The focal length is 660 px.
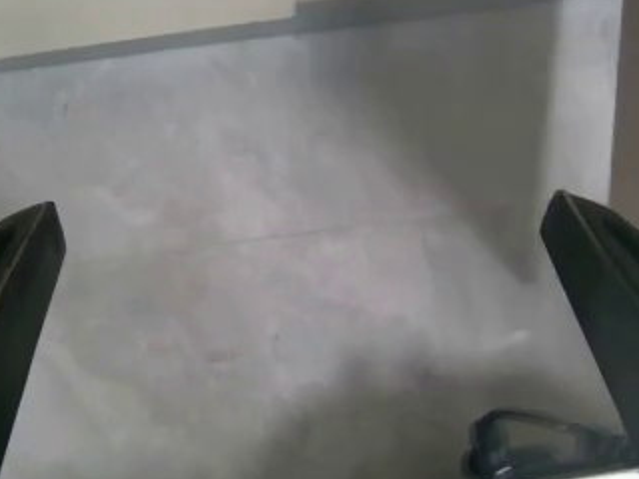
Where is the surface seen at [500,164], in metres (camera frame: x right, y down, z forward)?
(0.213, -0.089, 0.806)

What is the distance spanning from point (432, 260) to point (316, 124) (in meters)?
0.212

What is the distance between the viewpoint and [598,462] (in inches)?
19.17

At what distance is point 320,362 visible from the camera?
723 mm

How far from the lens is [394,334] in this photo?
73.7 centimetres

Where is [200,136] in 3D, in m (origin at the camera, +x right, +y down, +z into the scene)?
(-0.144, -0.123, 0.778)

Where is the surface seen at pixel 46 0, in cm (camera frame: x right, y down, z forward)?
(-25.9, -22.7, 60.0)

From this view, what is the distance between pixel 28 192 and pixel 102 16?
0.226 m

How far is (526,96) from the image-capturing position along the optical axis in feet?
2.745

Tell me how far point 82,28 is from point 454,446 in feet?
1.915

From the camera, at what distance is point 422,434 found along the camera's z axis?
28.07 inches

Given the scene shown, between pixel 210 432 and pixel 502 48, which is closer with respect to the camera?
pixel 210 432

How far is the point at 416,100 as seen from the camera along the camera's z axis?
0.820 m

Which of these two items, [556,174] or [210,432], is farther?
[556,174]

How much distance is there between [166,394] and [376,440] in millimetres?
232

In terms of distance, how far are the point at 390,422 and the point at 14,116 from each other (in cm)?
56.1

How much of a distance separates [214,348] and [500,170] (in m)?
0.396

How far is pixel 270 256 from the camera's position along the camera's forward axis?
748 millimetres

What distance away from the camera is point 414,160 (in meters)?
0.797

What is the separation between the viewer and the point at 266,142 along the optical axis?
0.785 m
